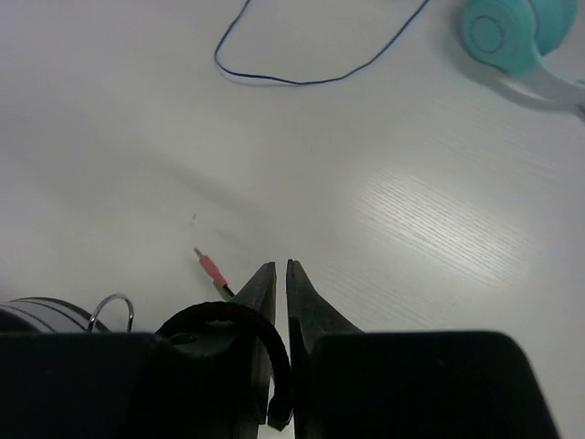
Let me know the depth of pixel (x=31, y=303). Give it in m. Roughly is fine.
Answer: The camera is 0.15 m from pixel (x=31, y=303).
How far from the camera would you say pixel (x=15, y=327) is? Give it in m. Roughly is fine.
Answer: Looks like 0.13 m.
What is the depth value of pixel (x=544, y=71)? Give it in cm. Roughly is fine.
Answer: Depth: 30 cm.
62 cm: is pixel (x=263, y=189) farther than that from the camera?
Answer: No.
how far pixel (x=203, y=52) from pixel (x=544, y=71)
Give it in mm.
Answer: Just about 311 mm.
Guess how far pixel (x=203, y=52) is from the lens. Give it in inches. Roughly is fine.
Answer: 14 in or so.
